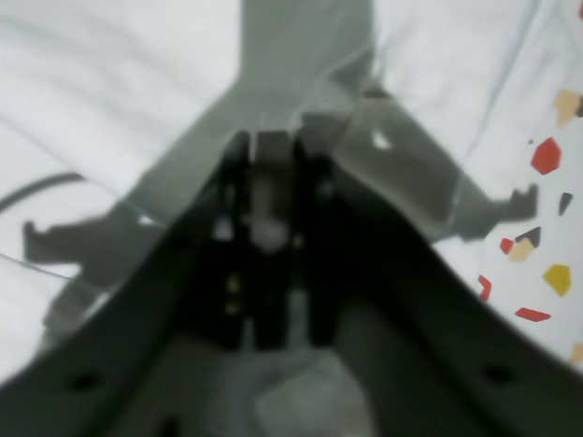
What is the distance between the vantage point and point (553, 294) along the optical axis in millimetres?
216

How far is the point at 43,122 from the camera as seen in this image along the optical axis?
17.6 centimetres

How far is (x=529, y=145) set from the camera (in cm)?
20.7

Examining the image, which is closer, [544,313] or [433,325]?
[433,325]

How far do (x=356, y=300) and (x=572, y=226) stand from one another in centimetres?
16.9

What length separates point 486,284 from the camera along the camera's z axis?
20.9 cm

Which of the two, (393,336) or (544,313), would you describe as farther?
(544,313)

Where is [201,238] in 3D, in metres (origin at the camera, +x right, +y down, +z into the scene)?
(-0.015, 0.003, 0.086)

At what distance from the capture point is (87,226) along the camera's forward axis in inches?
7.18

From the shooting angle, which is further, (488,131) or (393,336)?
(488,131)

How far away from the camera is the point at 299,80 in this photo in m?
0.187

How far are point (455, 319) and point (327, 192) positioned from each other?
3.6 centimetres

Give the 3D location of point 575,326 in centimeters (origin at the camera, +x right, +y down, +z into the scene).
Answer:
(11.9, 4.5, 22.0)

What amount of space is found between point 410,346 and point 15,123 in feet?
0.534

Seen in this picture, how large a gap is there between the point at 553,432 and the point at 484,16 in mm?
176

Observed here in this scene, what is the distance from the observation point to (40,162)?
0.582 feet

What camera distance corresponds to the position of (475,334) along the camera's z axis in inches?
2.58

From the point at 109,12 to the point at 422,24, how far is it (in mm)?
115

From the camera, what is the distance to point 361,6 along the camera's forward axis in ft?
0.610

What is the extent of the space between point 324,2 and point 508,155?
9.5cm

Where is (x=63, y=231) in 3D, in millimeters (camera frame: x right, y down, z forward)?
(-81, 4, 181)
